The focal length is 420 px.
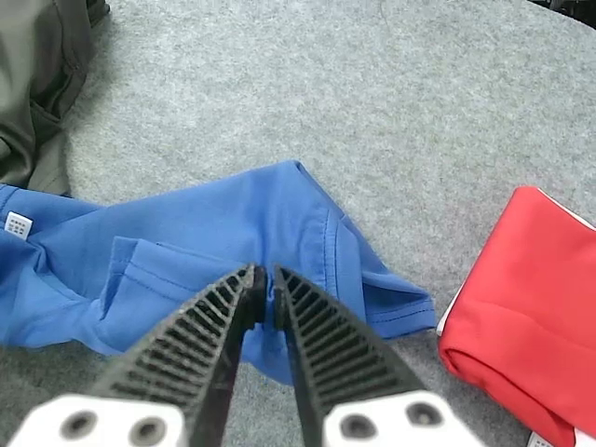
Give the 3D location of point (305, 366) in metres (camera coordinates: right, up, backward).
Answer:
(0.003, -0.034, -0.096)

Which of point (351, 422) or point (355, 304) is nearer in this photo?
point (351, 422)

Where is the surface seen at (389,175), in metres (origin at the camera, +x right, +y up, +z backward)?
(0.075, 0.033, -0.330)

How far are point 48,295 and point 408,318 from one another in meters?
0.224

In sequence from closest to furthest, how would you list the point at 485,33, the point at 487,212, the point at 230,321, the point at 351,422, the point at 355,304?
the point at 351,422 → the point at 230,321 → the point at 355,304 → the point at 487,212 → the point at 485,33

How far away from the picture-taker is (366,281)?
11.22 inches

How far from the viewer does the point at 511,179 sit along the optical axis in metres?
0.337

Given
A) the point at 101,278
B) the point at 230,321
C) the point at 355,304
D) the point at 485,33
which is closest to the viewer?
the point at 230,321

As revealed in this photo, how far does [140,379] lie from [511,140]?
0.349 metres

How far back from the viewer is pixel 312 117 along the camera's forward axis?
0.342 meters

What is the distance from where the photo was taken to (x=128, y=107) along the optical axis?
1.090ft

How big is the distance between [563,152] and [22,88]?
1.344ft

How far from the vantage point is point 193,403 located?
83mm

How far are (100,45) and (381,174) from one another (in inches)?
9.96

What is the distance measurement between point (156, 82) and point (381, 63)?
0.620 feet

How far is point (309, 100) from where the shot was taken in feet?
1.142

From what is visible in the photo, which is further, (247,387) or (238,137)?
(238,137)

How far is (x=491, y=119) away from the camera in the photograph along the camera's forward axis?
355 millimetres

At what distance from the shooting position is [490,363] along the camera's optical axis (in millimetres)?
242

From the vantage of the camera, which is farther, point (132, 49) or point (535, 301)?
point (132, 49)

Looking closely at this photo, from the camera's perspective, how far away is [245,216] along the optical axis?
29.0 cm

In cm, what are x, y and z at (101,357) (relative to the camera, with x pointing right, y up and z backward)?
(-12.3, -8.9, -27.2)

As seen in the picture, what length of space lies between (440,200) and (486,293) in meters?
0.084
